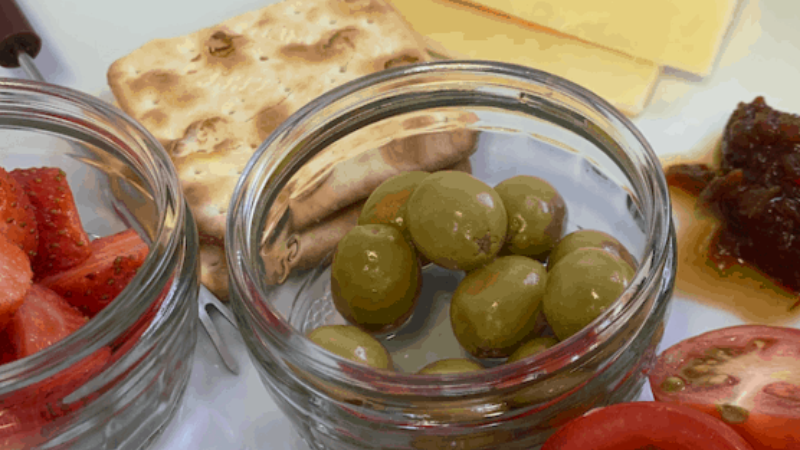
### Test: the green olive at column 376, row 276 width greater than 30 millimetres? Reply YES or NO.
NO.

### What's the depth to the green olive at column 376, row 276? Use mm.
278

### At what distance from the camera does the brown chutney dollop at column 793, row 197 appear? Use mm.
306

